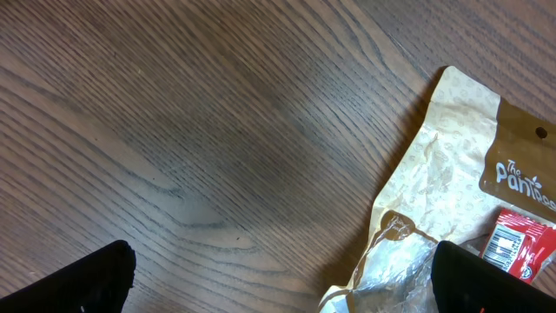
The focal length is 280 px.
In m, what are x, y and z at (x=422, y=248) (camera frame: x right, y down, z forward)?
(0.100, 0.063, 0.194)

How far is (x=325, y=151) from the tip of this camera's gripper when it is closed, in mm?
106

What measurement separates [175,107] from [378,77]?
13.0 cm

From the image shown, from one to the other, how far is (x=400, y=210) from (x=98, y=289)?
17.3 cm

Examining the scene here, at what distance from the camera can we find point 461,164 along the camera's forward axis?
17.0 cm

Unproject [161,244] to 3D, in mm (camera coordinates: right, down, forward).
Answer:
(-85, 63, 203)

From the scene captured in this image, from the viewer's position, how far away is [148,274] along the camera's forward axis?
0.684 feet

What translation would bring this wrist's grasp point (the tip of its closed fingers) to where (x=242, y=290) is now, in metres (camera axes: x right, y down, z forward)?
(-0.026, 0.068, 0.118)

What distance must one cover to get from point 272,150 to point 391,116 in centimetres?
8.1

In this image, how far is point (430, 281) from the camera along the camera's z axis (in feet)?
0.289

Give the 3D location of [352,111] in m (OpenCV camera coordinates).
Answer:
(0.048, -0.030, 0.183)

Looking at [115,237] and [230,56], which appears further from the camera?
[115,237]

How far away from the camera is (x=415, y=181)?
0.181m

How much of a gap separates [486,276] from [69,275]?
0.104 m

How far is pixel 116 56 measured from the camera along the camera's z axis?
0.172 metres

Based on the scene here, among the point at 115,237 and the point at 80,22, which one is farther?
the point at 115,237

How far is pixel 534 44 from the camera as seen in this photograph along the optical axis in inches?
6.91

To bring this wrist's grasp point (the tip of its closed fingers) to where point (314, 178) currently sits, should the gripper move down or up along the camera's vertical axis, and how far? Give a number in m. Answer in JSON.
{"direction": "up", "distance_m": 0.019}

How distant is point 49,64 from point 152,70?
0.206 ft

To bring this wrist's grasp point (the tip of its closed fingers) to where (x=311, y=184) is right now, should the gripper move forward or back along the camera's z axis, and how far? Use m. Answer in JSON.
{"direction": "forward", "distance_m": 0.099}

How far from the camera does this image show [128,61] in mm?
173

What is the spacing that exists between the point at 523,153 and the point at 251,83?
0.176 m

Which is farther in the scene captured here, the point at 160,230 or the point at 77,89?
the point at 160,230

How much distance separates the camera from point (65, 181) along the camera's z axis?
190 mm

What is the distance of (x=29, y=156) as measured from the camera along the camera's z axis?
186mm
